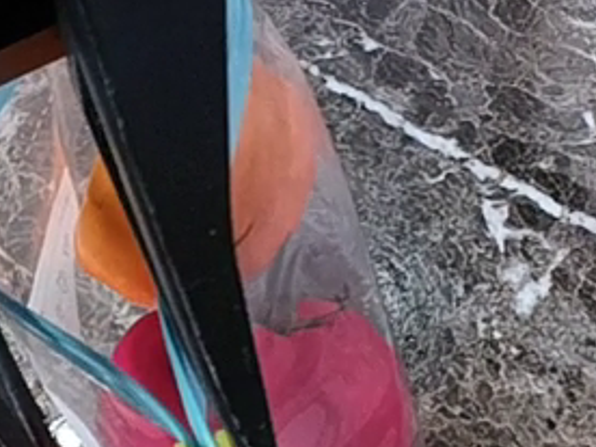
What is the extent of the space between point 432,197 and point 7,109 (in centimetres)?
19.8

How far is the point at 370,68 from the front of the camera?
288mm

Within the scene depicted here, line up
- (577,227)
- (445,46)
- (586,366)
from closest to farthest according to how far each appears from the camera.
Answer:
(586,366) < (577,227) < (445,46)

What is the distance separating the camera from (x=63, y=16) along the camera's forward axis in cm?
7.6

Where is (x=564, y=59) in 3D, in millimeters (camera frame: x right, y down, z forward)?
(104, -63, 271)

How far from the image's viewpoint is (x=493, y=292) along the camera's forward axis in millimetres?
231

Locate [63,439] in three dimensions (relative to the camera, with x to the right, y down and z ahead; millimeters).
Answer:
(-77, 73, 232)

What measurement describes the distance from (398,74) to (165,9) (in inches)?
8.58

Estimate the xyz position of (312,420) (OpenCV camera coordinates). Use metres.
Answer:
(0.003, 0.036, 0.134)

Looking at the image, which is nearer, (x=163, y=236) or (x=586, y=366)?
(x=163, y=236)

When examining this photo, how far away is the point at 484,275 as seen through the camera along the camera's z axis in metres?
0.235

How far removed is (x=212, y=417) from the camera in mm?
95

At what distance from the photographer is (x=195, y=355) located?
9.0cm

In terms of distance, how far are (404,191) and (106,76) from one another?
19.0 centimetres

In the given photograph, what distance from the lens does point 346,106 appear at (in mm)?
280

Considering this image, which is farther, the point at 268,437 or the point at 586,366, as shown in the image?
the point at 586,366

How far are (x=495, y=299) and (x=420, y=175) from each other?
0.053 meters

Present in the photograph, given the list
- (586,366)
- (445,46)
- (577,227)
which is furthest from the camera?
(445,46)

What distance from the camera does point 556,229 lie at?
0.237 m

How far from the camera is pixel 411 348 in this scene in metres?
0.227

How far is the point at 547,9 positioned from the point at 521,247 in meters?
0.112
